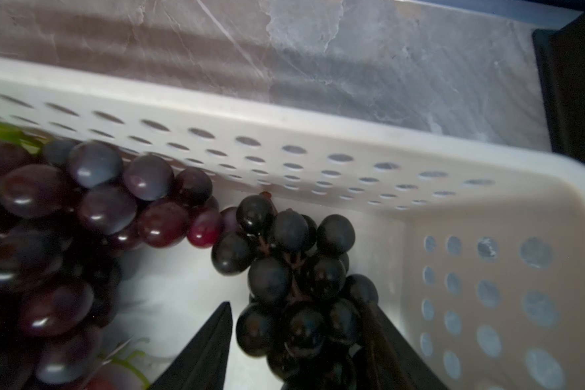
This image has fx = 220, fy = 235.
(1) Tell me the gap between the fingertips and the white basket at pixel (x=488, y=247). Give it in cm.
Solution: approx. 7.8cm
